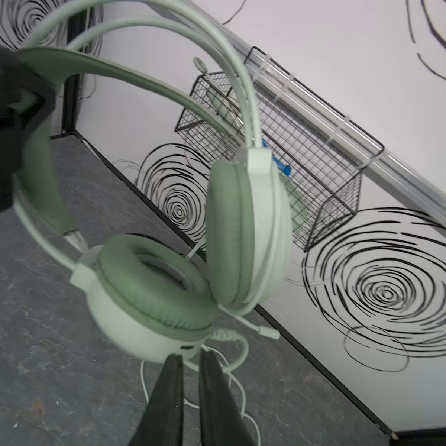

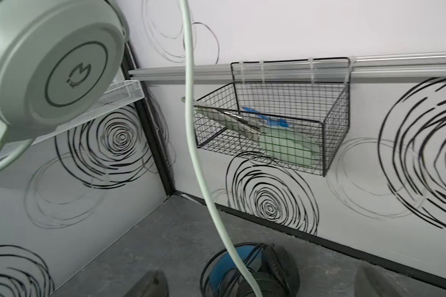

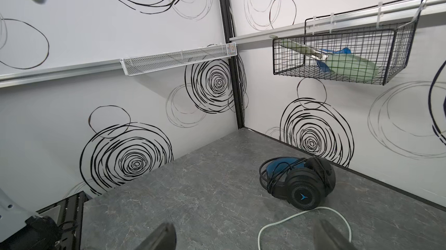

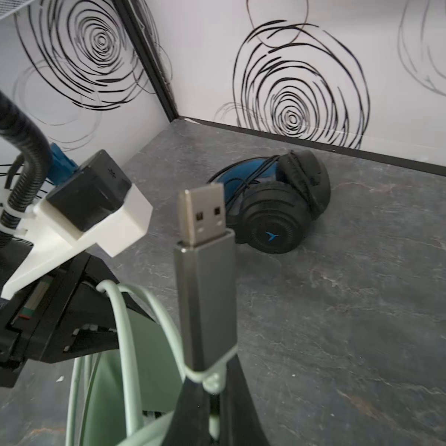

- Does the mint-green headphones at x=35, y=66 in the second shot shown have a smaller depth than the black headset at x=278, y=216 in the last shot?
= yes
